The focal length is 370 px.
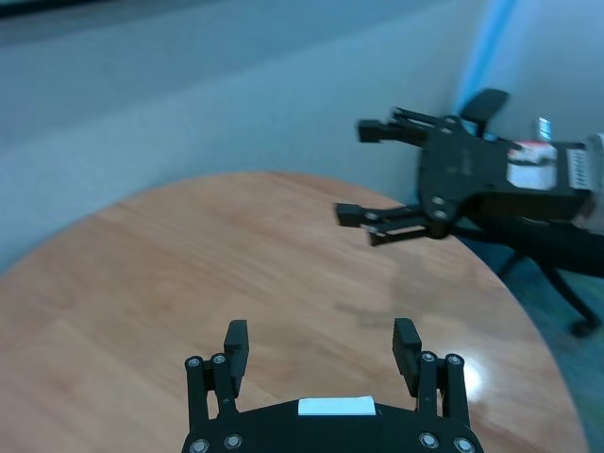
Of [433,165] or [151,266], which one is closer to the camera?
[433,165]

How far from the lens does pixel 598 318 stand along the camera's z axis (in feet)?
4.073

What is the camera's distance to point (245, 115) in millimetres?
601

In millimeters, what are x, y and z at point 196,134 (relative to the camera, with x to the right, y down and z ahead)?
(-151, -143, 553)

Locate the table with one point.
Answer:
(188, 255)

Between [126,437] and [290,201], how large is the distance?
324 millimetres

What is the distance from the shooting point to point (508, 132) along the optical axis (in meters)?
1.240

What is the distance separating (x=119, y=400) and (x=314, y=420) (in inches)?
11.38

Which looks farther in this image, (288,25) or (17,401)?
(288,25)

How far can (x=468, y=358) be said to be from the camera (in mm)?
347

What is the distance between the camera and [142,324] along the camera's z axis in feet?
1.231

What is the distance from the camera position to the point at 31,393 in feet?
1.070

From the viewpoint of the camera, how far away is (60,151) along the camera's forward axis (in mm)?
429

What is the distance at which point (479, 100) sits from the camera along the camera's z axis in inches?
44.55

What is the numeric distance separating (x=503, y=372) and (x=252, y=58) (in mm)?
514

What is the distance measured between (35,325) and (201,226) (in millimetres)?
204

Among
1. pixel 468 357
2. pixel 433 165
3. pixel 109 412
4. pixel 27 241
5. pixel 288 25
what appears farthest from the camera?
pixel 288 25

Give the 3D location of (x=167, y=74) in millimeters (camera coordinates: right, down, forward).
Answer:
(-167, -201, 473)
